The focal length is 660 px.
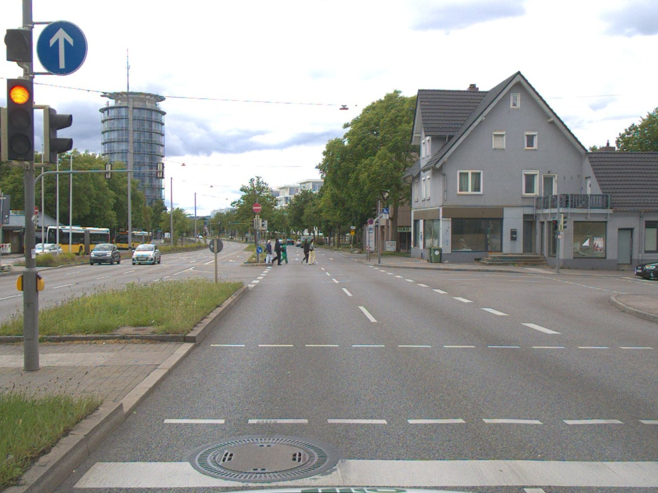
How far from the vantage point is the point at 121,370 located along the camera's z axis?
759cm

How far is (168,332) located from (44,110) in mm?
3665

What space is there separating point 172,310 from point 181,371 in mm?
3269

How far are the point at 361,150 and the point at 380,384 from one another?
178 ft

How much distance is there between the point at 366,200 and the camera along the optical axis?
69.0 meters

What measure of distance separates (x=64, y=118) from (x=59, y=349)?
3.39 meters

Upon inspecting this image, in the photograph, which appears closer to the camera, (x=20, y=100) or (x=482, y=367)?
(x=20, y=100)

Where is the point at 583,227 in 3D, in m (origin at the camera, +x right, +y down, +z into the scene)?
(16.95, -1.22, 44.43)

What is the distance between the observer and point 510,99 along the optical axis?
44.0 meters

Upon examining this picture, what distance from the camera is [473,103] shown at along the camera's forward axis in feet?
159

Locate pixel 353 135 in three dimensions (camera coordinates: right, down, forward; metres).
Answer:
(2.26, -9.89, 61.84)

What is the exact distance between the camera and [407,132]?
193 feet

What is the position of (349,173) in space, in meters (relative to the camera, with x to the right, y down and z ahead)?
(1.93, -6.48, 61.99)

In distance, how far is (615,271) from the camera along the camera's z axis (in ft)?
128

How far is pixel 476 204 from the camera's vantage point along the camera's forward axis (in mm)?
44027

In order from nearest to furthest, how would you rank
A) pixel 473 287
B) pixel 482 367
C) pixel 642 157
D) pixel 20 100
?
1. pixel 20 100
2. pixel 482 367
3. pixel 473 287
4. pixel 642 157

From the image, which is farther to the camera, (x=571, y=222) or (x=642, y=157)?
(x=642, y=157)

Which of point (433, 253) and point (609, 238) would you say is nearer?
point (609, 238)

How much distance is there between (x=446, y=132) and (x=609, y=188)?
11.4 m

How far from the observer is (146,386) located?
267 inches

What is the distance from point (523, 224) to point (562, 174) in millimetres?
4123

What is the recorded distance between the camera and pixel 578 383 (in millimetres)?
7509

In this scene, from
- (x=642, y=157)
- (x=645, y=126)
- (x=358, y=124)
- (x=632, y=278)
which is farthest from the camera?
(x=358, y=124)
